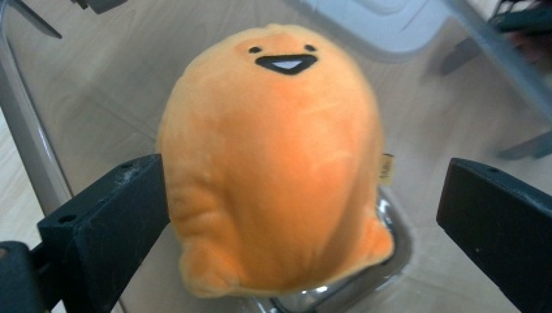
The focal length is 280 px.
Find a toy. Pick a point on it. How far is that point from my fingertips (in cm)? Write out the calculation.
Where the fingertips would meet: at (300, 175), depth: about 11.4 cm
Toy: at (274, 162), depth: about 11.4 cm
Ahead = object depth - fingertip depth = 11.4 - 11.4 = 0.0 cm
Right of the fingertips: about -1.0 cm
Down from the fingertips: about -0.5 cm
Distance = sqrt(ahead^2 + right^2 + down^2) = sqrt(0.0^2 + (-1.0)^2 + (-0.5)^2) = 1.1 cm
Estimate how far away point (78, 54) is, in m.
0.246
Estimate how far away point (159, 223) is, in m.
0.086
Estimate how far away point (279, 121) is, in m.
0.116
